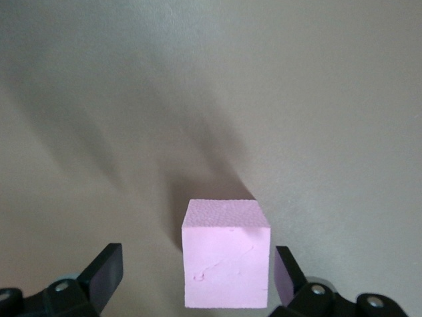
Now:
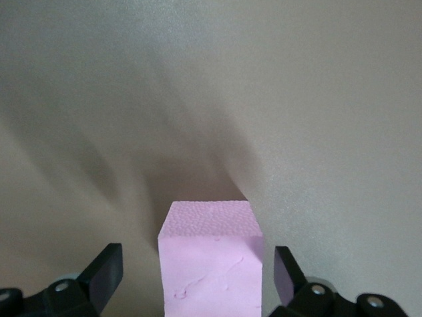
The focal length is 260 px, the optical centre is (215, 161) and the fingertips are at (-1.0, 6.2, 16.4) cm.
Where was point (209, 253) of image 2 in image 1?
[224, 241]
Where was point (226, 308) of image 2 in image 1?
[237, 290]
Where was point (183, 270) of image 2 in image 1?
[202, 256]
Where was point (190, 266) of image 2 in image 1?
[208, 253]
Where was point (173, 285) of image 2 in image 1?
[193, 269]
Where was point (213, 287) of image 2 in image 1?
[227, 271]
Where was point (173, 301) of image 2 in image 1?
[193, 282]
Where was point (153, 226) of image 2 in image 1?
[172, 221]
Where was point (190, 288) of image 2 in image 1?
[207, 272]
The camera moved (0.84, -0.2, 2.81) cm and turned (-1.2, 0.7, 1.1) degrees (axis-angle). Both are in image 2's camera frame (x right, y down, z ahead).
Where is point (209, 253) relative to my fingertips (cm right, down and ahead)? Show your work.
In image 1: (224, 241)
Lens distortion: small
With the camera's turn undone = (224, 241) rotated by (1.2, -0.7, -1.1) degrees = (222, 235)
Parallax in y = 235 − 253 = -18 px
Pixels from centre = 235 − 161 = 74 px
Depth = (focal length × move down − pixels from centre × move ahead) / parallax = (260 × (-0.2) − 74 × 2.81) / (-18) = (-52 − 207.94) / (-18) = -259.94 / (-18) = 14.4 cm
Right of the camera = (x − centre x) × depth / focal length = (209 − 215) × 14.4 / 260 = -0.3 cm
Down from the camera = (y − centre y) × depth / focal length = (253 − 161) × 14.4 / 260 = 5.1 cm
Offset = (right, down, depth) − fingertips = (-0.3, 5.1, 14.4) − (-1.0, 6.2, 16.4) = (0.7, -1.1, -2.0) cm
Between the fingers? maybe
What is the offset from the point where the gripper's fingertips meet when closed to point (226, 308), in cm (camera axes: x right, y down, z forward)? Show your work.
In image 1: (237, 290)
Lens distortion: small
With the camera's turn undone = (237, 290) rotated by (1.2, -0.7, -1.1) degrees = (236, 283)
Parallax in y = 283 − 308 = -25 px
Pixels from centre = 283 − 161 = 122 px
Depth = (focal length × move down − pixels from centre × move ahead) / parallax = (260 × (-0.2) − 122 × 2.81) / (-25) = (-52 − 342.82) / (-25) = -394.82 / (-25) = 15.8 cm
Right of the camera = (x − centre x) × depth / focal length = (226 − 215) × 15.8 / 260 = 0.7 cm
Down from the camera = (y − centre y) × depth / focal length = (308 − 161) × 15.8 / 260 = 8.9 cm
Offset = (right, down, depth) − fingertips = (0.7, 8.9, 15.8) − (-1.0, 6.2, 16.4) = (1.7, 2.7, -0.6) cm
Between the fingers? no
